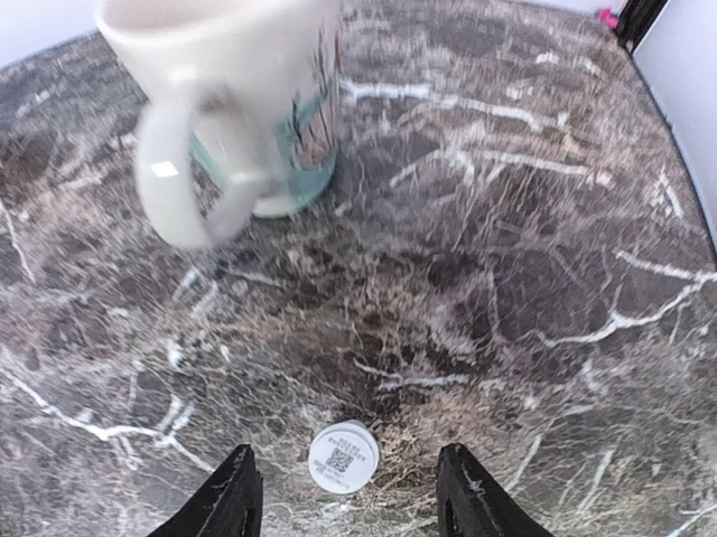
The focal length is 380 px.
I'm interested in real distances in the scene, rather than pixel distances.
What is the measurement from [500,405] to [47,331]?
282 mm

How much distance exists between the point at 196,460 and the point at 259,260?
0.117 m

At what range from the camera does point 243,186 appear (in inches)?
6.54

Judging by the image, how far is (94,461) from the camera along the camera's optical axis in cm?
17.4

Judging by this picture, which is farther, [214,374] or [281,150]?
[214,374]

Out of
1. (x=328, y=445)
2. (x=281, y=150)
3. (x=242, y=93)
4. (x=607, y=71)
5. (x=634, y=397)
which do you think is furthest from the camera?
(x=607, y=71)

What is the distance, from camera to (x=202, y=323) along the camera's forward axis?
200mm

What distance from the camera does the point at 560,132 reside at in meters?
0.241

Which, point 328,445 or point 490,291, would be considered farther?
point 490,291

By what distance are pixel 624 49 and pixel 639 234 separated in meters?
0.233

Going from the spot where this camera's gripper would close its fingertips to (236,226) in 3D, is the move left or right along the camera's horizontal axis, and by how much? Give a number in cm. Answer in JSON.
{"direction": "left", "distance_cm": 4.2}

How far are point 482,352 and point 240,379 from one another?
0.129m

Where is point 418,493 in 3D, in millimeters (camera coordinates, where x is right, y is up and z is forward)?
(36, -115, 171)

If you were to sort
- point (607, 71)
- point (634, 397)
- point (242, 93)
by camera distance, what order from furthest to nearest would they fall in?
point (607, 71), point (634, 397), point (242, 93)

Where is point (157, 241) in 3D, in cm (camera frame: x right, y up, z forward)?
(-11.7, 1.7, 21.6)

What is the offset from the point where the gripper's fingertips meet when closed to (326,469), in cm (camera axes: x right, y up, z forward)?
(-0.9, -2.4, 3.9)

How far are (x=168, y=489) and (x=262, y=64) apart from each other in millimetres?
209

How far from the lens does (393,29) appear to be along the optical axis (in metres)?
0.274

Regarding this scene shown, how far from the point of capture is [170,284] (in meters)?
0.208

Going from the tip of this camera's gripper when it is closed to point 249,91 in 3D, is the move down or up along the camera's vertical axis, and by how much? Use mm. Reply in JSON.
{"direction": "up", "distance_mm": 111}

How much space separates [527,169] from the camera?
230mm

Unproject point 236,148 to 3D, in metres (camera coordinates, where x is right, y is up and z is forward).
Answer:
(-0.044, 0.048, 0.143)

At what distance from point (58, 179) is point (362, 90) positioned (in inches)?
9.54

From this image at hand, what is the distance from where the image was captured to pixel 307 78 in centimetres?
12.6

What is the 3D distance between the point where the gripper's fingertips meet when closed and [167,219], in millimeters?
85

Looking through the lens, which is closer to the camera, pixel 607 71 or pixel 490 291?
pixel 490 291

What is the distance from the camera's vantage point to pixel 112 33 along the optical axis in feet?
0.294
